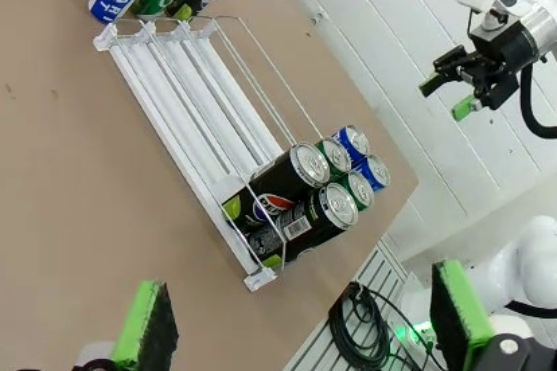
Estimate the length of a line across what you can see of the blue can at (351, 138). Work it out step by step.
True size ≈ 4.8 cm
Endpoints: (343, 128), (364, 156)
Size in the image = √((364 - 343)² + (156 - 128)²) = 35 px
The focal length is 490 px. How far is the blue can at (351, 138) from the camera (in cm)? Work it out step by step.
Depth = focal length × true size / size in the image = 490 × 4.8 / 35 = 67.2 cm
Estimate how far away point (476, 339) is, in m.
0.102
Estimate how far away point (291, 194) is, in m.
0.536
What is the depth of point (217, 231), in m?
0.578
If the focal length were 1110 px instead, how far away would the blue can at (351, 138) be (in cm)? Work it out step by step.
Depth = focal length × true size / size in the image = 1110 × 4.8 / 35 = 152.2 cm
